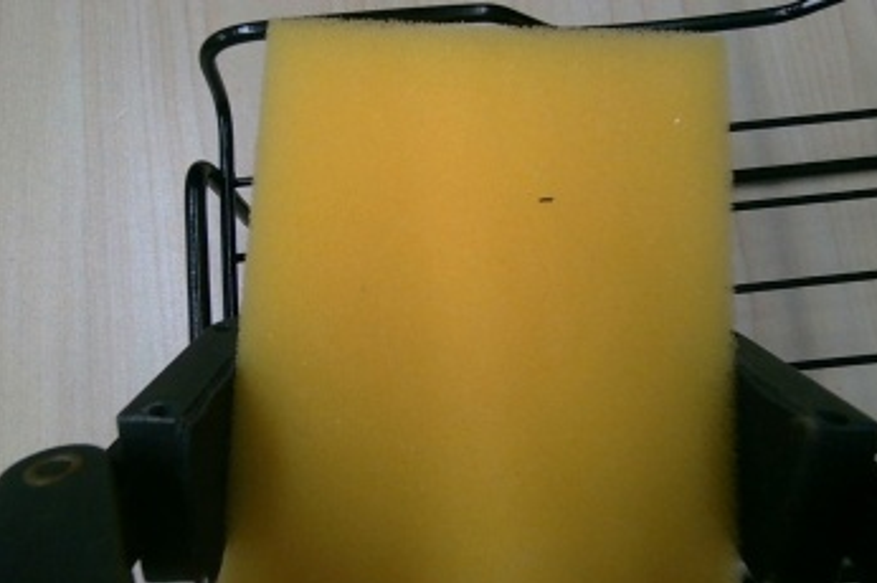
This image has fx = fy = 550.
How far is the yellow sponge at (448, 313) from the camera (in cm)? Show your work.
True size ≈ 6.8 cm
Edges: (242, 313), (728, 313)
Size in the image = 728 - 242 = 486 px
Distance from the camera = focal length · true size / size in the image = 550 · 6.8 / 486 = 7.7 cm
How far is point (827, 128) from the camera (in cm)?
15.8
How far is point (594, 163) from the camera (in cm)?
7.5
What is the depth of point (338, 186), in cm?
7.1
